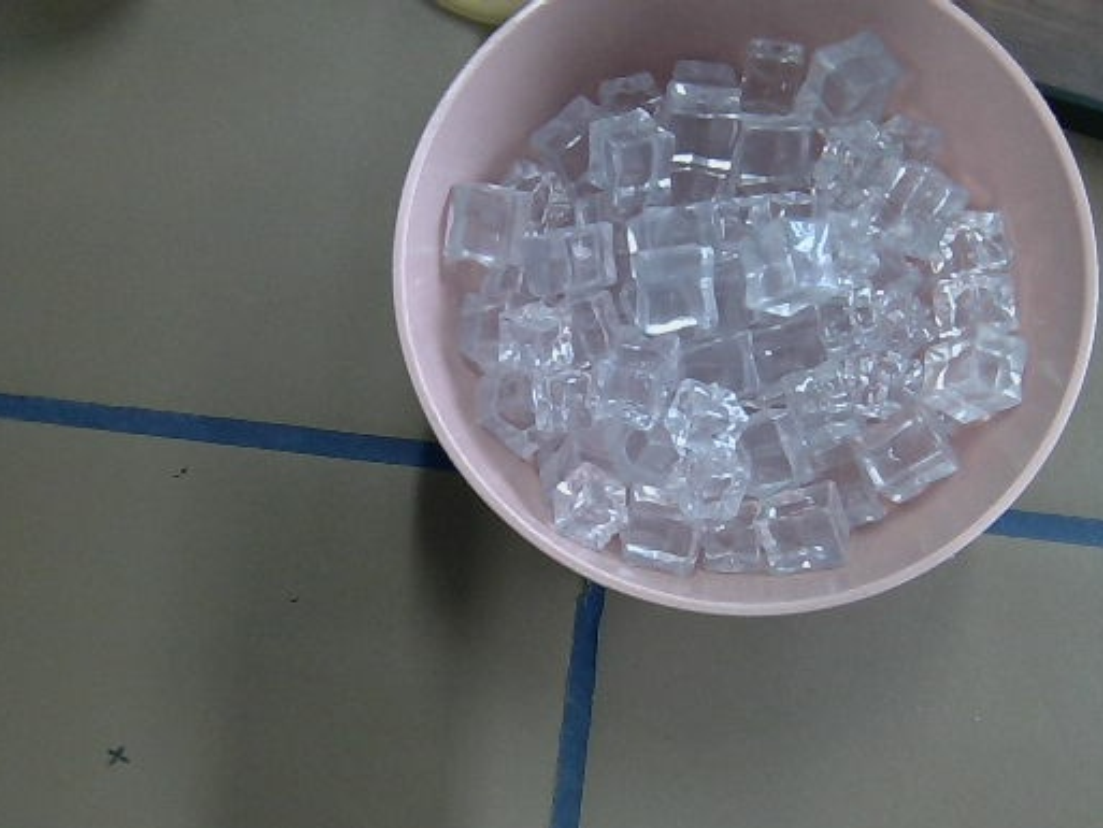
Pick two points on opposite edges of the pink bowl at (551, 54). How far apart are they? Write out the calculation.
Actual span ≈ 20.4 cm
Edges: (396, 307), (1095, 307)
Span in the image = 1095 - 396 = 699 px
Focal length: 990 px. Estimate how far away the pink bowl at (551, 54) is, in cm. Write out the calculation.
Depth = focal length * actual span / span in the image = 990 * 20.4 / 699 = 28.9 cm
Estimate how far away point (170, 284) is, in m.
0.383
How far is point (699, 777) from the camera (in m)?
0.363
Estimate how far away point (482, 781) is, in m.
0.363
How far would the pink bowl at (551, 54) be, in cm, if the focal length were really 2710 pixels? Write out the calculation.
Depth = focal length * actual span / span in the image = 2710 * 20.4 / 699 = 79.1 cm
